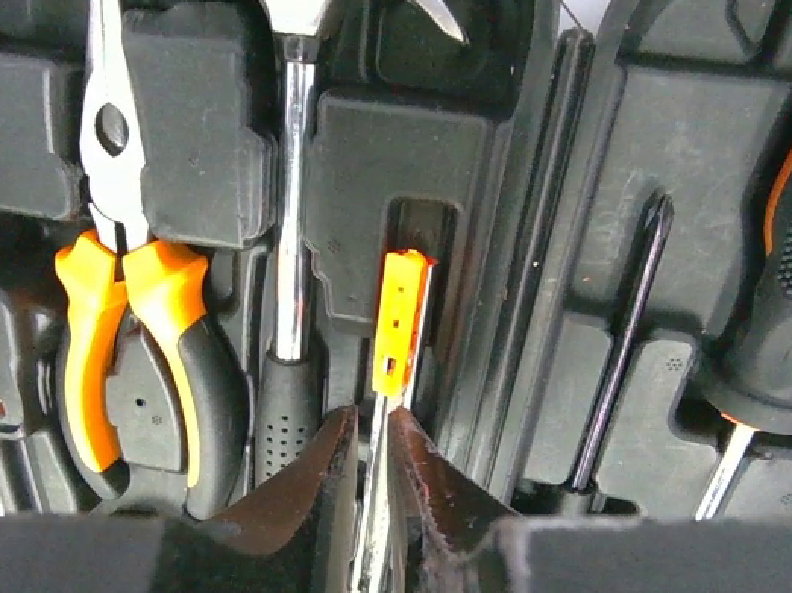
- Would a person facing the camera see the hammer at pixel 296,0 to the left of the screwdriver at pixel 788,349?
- no
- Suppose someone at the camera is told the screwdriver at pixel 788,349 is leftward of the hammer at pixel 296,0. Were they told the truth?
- no
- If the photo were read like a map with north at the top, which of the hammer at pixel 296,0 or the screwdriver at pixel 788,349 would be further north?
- the hammer
